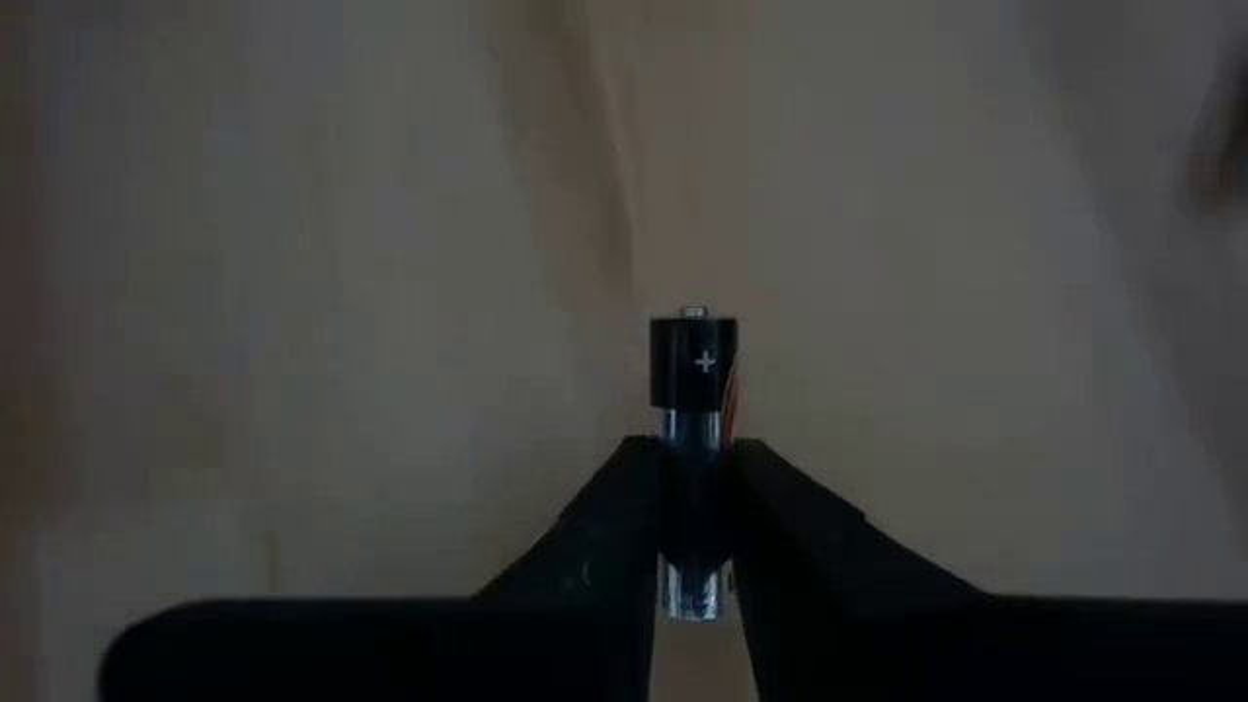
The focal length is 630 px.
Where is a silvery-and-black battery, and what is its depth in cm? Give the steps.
Position in the image: (691, 338)
Endpoints: (693, 309), (693, 621)
Size in the image = 621 - 309 = 312 px
Real size ≈ 4.6 cm
Distance = focal length · real size / size in the image = 630 · 4.6 / 312 = 9.3 cm
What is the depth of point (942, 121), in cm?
15.3
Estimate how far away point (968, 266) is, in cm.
14.6
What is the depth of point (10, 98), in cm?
14.7
